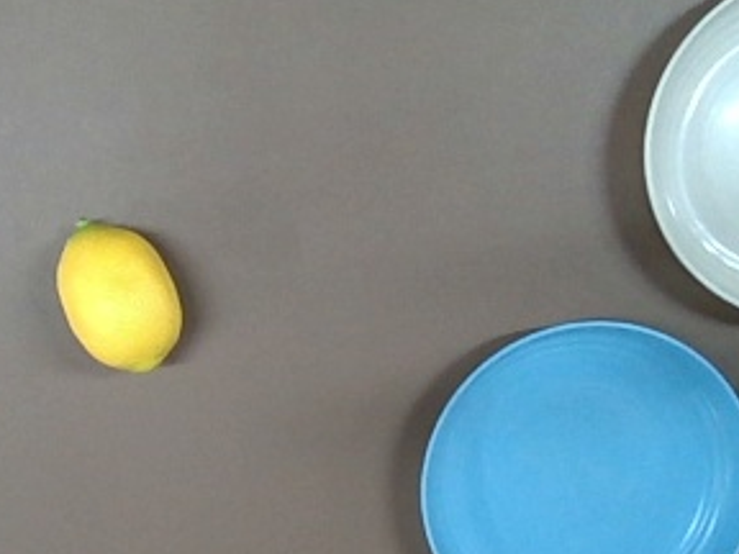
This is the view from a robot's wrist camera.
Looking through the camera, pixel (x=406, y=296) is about 0.605 metres away.
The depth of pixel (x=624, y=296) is 0.621 metres.
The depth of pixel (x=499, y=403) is 0.608 metres.
